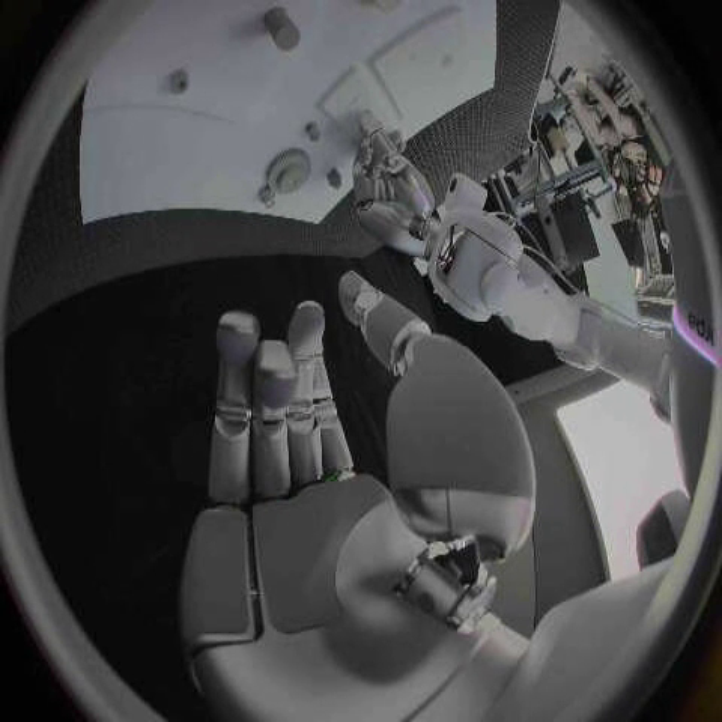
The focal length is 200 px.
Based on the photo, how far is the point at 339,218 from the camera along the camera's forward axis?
1.378ft

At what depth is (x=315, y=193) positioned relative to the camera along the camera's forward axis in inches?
11.64

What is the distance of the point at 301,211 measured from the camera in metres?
0.323

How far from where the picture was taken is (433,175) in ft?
1.278

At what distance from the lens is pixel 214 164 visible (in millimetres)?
149

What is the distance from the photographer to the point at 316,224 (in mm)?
398

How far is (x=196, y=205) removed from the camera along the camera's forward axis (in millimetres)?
178

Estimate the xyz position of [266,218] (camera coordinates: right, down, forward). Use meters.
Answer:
(-0.150, -0.194, 0.294)

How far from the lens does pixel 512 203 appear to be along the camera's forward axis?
0.772 meters

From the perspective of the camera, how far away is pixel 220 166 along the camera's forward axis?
0.156m

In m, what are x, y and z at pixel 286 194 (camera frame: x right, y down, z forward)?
(-0.107, -0.207, 0.264)

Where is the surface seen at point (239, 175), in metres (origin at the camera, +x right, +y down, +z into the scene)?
(-0.141, -0.181, 0.184)
